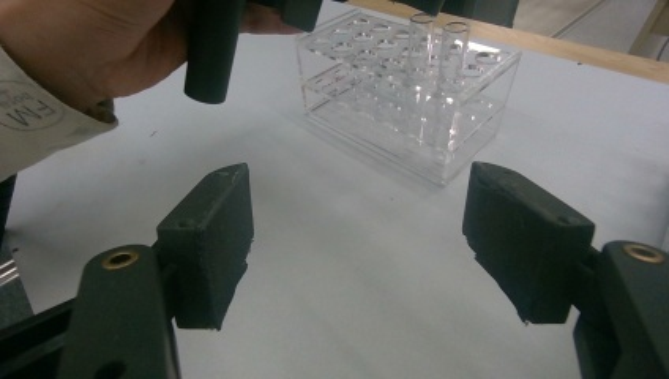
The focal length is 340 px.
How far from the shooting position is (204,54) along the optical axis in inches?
7.99

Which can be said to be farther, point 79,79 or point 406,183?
point 406,183

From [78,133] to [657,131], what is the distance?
0.42 metres

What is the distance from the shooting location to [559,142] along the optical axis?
0.28 meters

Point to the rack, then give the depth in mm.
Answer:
(379,101), 258 mm

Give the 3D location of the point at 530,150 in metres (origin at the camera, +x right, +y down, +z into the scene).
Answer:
(0.158, -0.031, 0.275)

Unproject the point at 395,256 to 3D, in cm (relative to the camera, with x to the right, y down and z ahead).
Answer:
(3.8, 4.2, 21.4)

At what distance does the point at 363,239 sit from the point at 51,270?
20.6 cm

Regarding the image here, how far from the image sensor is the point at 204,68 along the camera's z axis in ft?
0.68

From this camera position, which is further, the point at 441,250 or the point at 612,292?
the point at 441,250

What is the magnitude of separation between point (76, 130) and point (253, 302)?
135 mm

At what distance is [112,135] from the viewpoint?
32.8 cm

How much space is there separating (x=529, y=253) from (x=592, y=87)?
34.7cm

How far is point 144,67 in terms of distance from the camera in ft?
0.60

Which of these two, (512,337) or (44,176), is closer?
(512,337)

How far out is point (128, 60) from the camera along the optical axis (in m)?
0.17

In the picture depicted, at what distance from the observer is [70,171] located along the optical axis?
0.29 meters

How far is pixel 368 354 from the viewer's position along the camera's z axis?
0.573 ft
